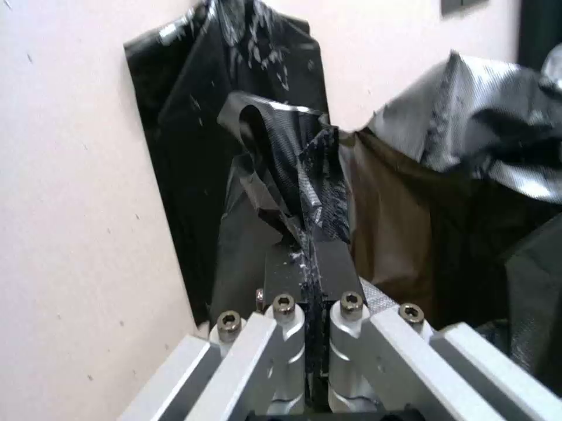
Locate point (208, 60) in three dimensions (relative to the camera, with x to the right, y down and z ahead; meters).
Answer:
(-0.097, -0.153, 0.379)

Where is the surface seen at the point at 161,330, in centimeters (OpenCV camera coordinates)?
(-19.1, 14.1, 45.5)

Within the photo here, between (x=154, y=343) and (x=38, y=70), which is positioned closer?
(x=38, y=70)

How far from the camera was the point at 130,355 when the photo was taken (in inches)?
17.35

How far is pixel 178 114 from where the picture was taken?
1.259 ft

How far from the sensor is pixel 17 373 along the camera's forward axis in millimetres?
379

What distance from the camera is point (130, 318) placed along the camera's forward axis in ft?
1.413

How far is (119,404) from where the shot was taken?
0.445 metres

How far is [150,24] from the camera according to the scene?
36.2 cm

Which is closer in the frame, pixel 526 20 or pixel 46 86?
pixel 46 86

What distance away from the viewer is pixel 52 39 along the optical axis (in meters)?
0.325

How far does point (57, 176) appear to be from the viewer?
1.160ft

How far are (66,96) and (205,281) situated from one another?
265mm

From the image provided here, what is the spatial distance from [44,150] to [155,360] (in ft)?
0.908

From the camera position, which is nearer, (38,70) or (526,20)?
(38,70)

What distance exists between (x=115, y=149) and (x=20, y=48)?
4.77 inches

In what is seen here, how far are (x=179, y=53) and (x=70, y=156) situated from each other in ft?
0.553

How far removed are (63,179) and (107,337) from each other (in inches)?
7.22

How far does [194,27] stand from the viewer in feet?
1.212

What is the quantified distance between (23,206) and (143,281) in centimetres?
16.2

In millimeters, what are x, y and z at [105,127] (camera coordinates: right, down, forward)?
(-226, -84, 364)
